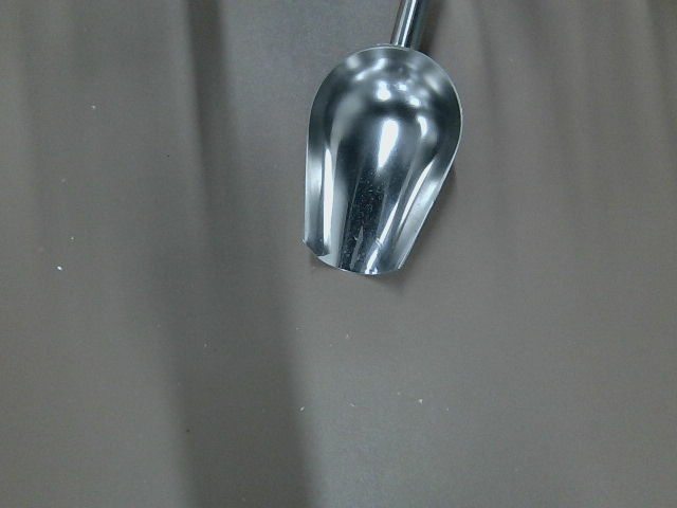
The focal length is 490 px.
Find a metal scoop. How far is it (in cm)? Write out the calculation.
Location: (384, 131)
Edges: (309, 125), (457, 146)
Span in pixels = sqrt((457 - 309)^2 + (146 - 125)^2) = 149 px
Physical span: about 9.7 cm
Distance from the camera = focal length * physical span / span in pixels = 490 * 9.7 / 149 = 31.9 cm
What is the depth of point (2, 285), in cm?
35.5
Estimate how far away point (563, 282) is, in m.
0.347
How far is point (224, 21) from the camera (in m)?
0.355
